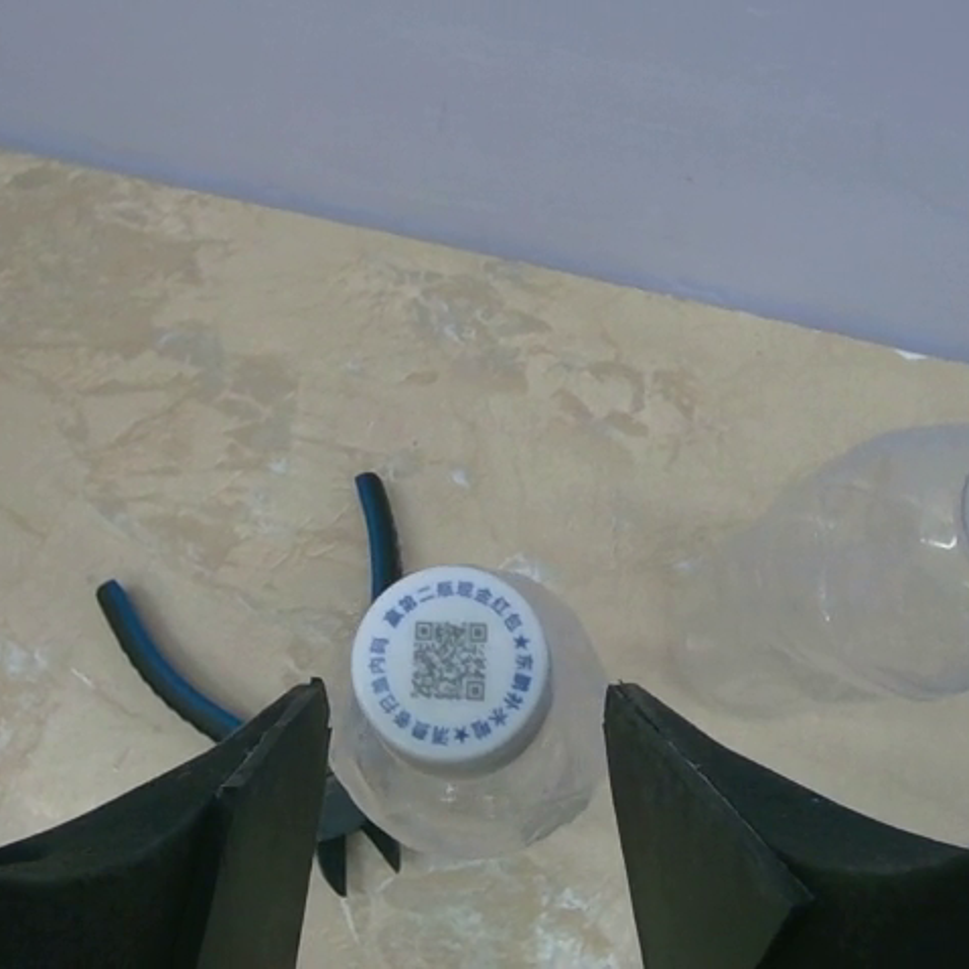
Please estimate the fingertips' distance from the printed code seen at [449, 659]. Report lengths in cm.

2.3 cm

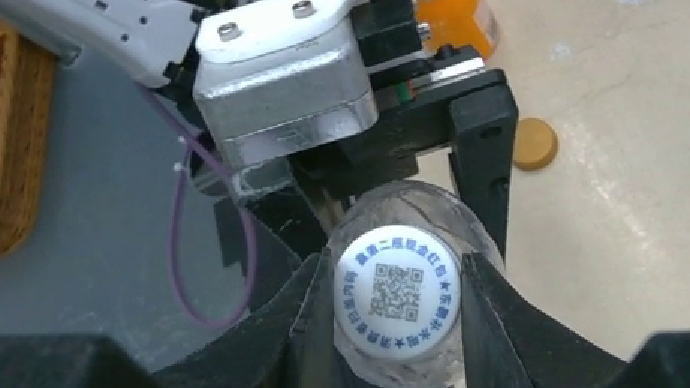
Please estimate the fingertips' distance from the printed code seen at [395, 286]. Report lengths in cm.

0.6 cm

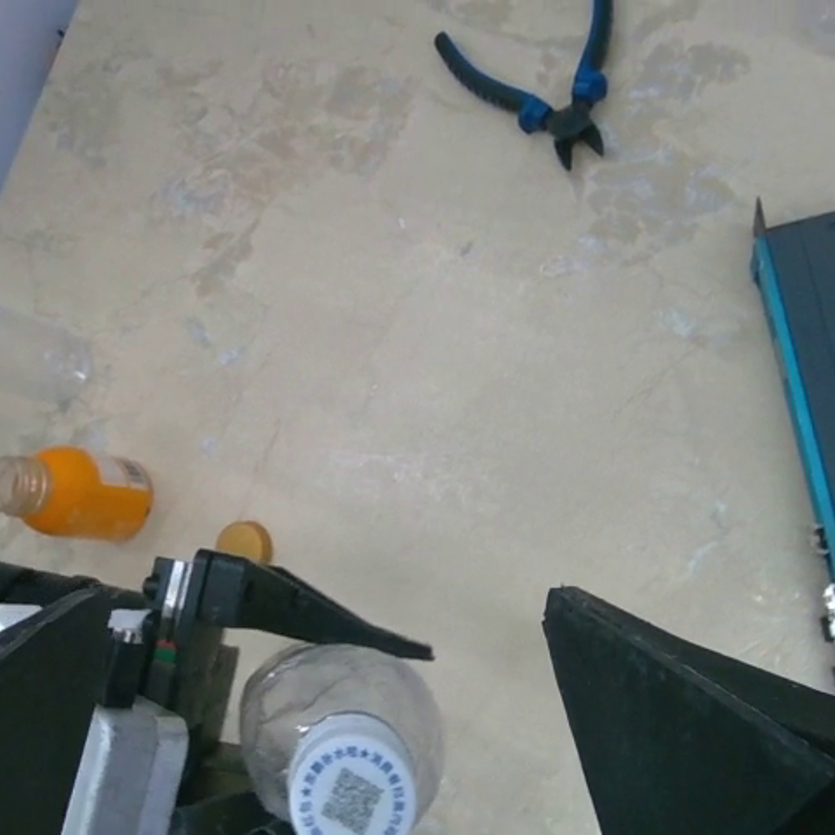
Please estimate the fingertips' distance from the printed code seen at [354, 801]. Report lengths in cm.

5.6 cm

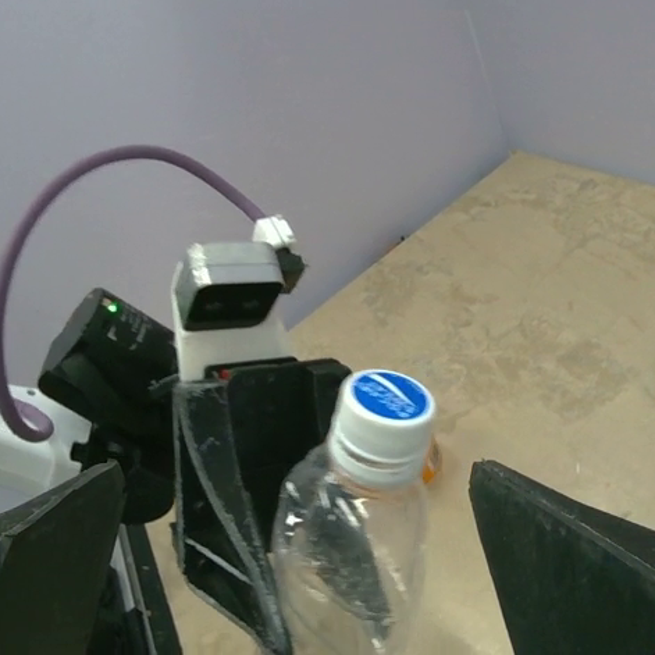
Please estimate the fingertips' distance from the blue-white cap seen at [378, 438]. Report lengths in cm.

4.2 cm

